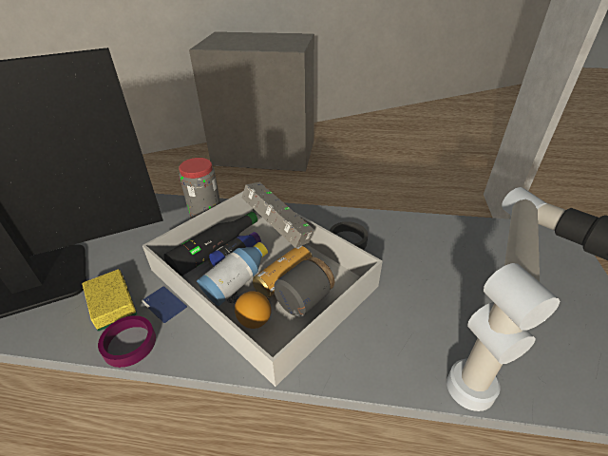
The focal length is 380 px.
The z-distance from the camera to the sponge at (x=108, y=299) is 729mm.
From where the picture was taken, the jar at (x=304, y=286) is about 690mm away.
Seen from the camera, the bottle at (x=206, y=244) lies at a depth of 821mm.
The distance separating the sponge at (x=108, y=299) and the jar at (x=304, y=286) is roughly 383mm.
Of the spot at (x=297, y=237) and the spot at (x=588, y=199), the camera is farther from the spot at (x=588, y=199).
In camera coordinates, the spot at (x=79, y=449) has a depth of 1282mm.
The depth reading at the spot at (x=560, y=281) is 797mm.
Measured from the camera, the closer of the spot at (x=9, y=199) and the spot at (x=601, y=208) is the spot at (x=9, y=199).
